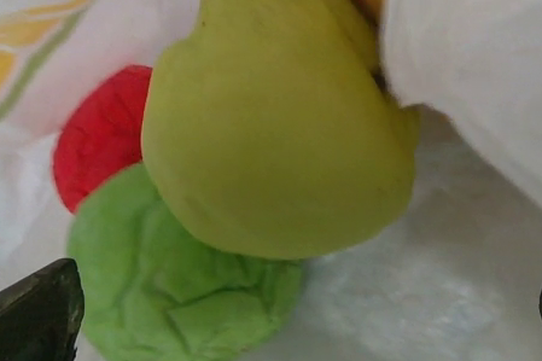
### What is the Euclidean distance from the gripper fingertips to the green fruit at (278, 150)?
About 2.9 centimeters.

